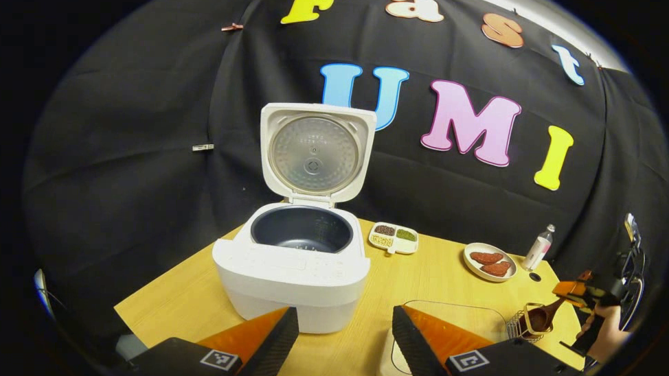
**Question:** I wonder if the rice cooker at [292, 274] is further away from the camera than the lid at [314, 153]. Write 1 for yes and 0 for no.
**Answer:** 0

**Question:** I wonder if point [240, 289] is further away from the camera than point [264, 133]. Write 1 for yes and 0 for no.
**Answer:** 0

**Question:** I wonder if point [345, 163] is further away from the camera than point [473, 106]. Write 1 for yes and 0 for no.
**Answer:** 0

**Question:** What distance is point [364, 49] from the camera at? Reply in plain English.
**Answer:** 0.677 m.

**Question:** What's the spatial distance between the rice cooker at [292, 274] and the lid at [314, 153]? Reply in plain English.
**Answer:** Best guess: 0.299 m.

